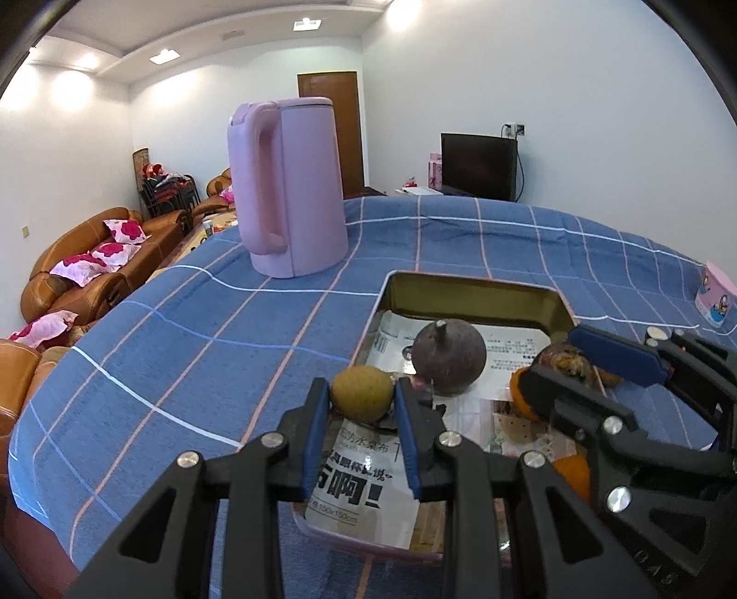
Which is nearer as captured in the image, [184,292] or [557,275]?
[184,292]

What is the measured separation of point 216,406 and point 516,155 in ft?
5.549

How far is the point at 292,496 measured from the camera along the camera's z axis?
0.064 meters

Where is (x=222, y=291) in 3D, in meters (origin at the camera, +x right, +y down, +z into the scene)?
(-0.163, -0.028, 0.304)

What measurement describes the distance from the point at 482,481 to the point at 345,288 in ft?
0.838

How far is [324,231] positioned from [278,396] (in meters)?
0.213

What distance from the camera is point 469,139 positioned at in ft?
4.836

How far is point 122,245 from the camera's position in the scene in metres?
1.657

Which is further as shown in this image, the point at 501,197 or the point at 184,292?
the point at 501,197

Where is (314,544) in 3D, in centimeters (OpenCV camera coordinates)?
(-2.2, 11.1, 10.2)

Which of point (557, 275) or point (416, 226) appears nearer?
point (557, 275)

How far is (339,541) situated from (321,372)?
0.425 feet

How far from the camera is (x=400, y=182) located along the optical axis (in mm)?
2999

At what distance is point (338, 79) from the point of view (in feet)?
9.837

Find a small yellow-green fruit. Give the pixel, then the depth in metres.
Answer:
(363, 393), 0.108 metres

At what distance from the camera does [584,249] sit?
314 millimetres

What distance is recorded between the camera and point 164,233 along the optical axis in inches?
85.62

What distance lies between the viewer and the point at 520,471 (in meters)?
0.060
